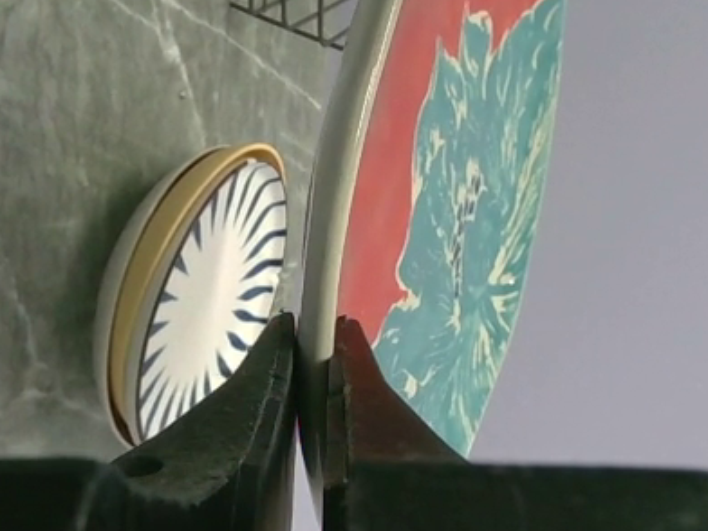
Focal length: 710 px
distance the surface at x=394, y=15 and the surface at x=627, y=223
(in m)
The actual distance between the surface at x=394, y=15 and the surface at x=627, y=223 is close to 0.566 m.
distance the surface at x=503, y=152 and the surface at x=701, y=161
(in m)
The actual distance between the surface at x=503, y=152 and the surface at x=701, y=161 is close to 0.400 m.
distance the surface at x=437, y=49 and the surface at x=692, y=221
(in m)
The actual distance between the surface at x=437, y=49 and the surface at x=692, y=221 is close to 0.497 m.
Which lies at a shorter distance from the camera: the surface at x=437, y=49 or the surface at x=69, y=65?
Of the surface at x=437, y=49 and the surface at x=69, y=65, the one in front from the camera's view is the surface at x=437, y=49.
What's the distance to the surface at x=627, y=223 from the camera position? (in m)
The distance from the camera to the surface at x=627, y=223 comes out to 0.630 m.
